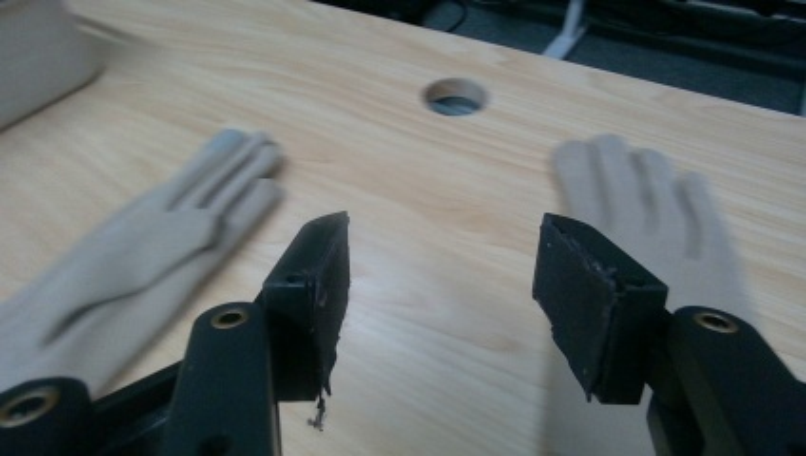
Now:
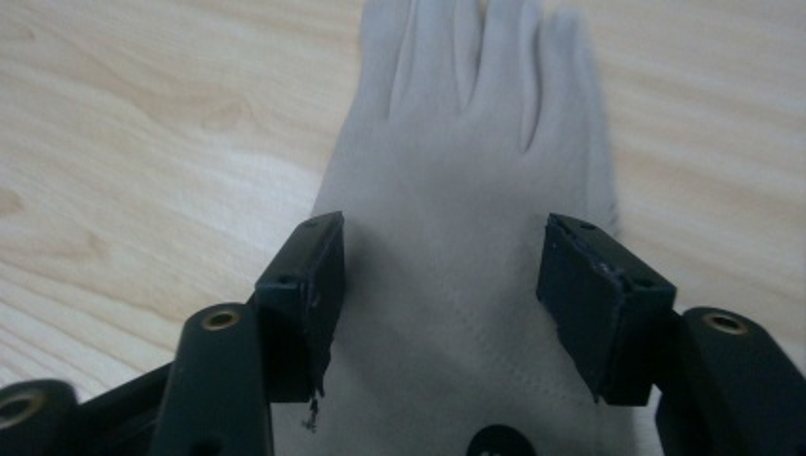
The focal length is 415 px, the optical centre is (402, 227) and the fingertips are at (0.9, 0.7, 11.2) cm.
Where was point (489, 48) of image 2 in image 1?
[655, 191]
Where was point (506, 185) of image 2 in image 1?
[677, 278]
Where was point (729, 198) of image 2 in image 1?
out of view
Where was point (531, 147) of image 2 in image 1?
[695, 256]
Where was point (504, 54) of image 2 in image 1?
[665, 196]
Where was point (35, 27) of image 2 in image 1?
[328, 153]
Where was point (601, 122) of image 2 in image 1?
[732, 241]
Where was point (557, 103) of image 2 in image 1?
[709, 230]
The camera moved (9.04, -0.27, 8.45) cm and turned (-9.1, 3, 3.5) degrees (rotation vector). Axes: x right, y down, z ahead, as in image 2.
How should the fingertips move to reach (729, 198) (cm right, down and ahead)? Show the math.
In image 1: out of view, so can't triangulate
Estimated depth ≈ 12.7 cm
Right of the camera = (x - centre x) × depth / focal length = (729 - 402) × 12.7 / 415 = 10.0 cm
Down from the camera = (y - centre y) × depth / focal length = (198 - 227) × 12.7 / 415 = -0.9 cm
From the fingertips = (right, down, depth) - fingertips = (10.0, -0.9, 12.7) - (0.9, 0.7, 11.2) = (9.1, -1.6, 1.5) cm
If I closed now, would that point be between the fingertips? no
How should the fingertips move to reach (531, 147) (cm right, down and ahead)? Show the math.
In image 1: (695, 256)
Lens distortion: small
Corrected for the turn = (695, 256) rotated by (9.1, -3, -3.5) degrees = (664, 173)
Disparity in x = 664 - 531 = 133 px
Pixels from centre = 664 - 402 = 262 px
Depth = (focal length × move right - pixels from centre × move ahead) / disparity = (415 × 9.04 - 262 × 8.45) / 133 = (3751.6 - 2213.9) / 133 = 1537.7 / 133 = 11.6 cm
Right of the camera = (x - centre x) × depth / focal length = (531 - 402) × 11.6 / 415 = 3.6 cm
Down from the camera = (y - centre y) × depth / focal length = (147 - 227) × 11.6 / 415 = -2.2 cm
From the fingertips = (right, down, depth) - fingertips = (3.6, -2.2, 11.6) - (0.9, 0.7, 11.2) = (2.7, -2.9, 0.4) cm
If I closed now, would that point be between the fingertips? no
